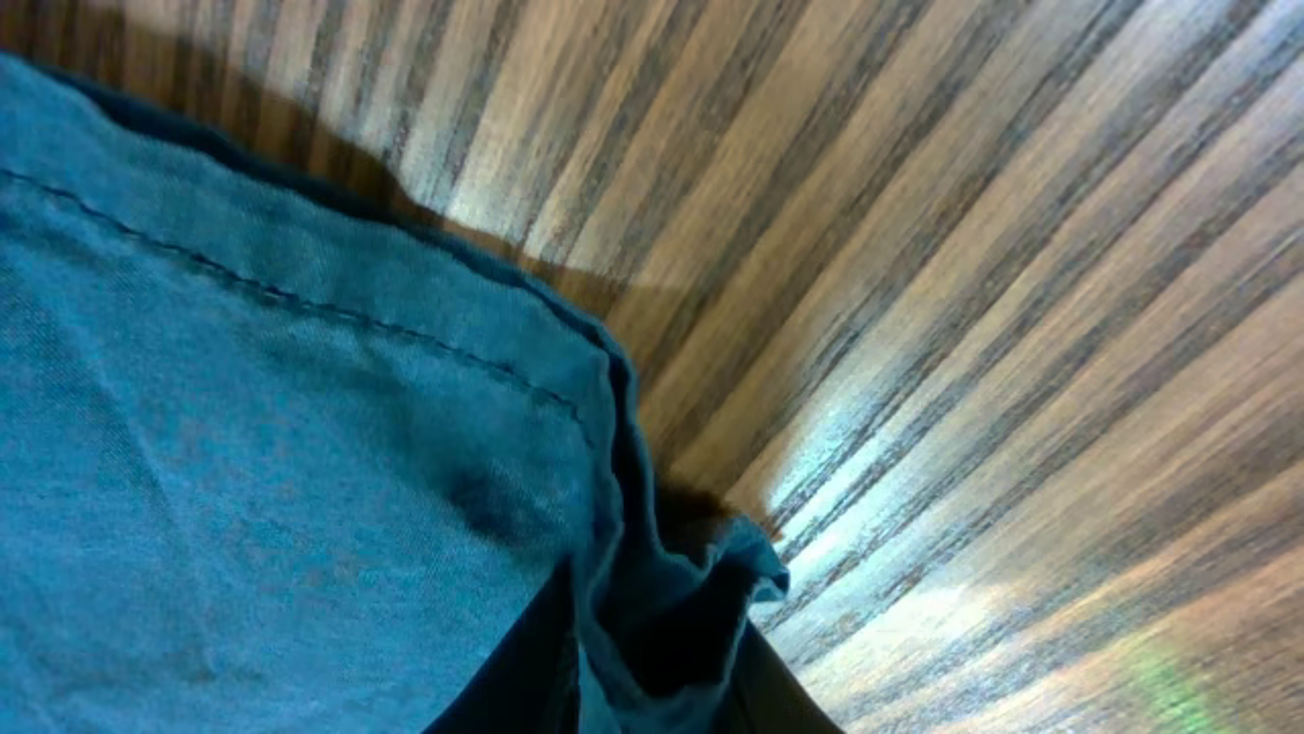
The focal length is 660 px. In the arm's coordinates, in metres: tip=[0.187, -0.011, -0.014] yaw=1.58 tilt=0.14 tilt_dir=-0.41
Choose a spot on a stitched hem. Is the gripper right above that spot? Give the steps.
Stitched hem: pixel (219, 272)
Spot straight below the gripper: (644, 604)
Offset right in the picture ~ -0.045 m
Offset up in the picture ~ 0.051 m
Picture right, in the arm's axes = (cos(yaw), sin(yaw)) = (cos(1.58), sin(1.58)) = (-0.009, 1.000)
Picture up, in the arm's axes = (-sin(yaw), cos(yaw)) = (-1.000, -0.009)
Move = offset right * picture right + offset up * picture up = -0.045 * (-0.009, 1.000) + 0.051 * (-1.000, -0.009) = (-0.051, -0.045) m
Target = tip + move = (0.187, -0.011) + (-0.051, -0.045) = (0.136, -0.056) m
Distance to move = sqrt((-0.051)**2 + (-0.045)**2) = 0.068 m
Lined up (within 0.02 m)? 0.068 >= 0.02, so no
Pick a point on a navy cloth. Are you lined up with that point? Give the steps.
Navy cloth: pixel (333, 543)
Spot straight below the gripper: (644, 604)
Offset right in the picture ~ -0.043 m
Offset up in the picture ~ 0.011 m
Picture right, in the arm's axes = (cos(yaw), sin(yaw)) = (cos(1.58), sin(1.58)) = (-0.009, 1.000)
Picture up, in the arm's axes = (-sin(yaw), cos(yaw)) = (-1.000, -0.009)
Move = offset right * picture right + offset up * picture up = -0.043 * (-0.009, 1.000) + 0.011 * (-1.000, -0.009) = (-0.011, -0.043) m
Target = tip + move = (0.187, -0.011) + (-0.011, -0.043) = (0.176, -0.054) m
Distance to move = sqrt((-0.011)**2 + (-0.043)**2) = 0.044 m
Lined up (within 0.02 m)? 0.044 >= 0.02, so no
